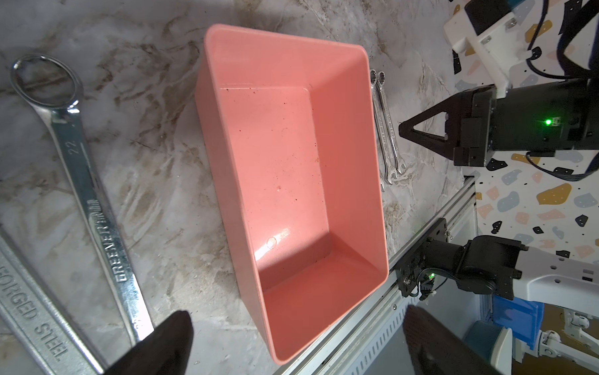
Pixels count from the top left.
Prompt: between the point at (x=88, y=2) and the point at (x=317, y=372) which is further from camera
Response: The more distant is the point at (x=317, y=372).

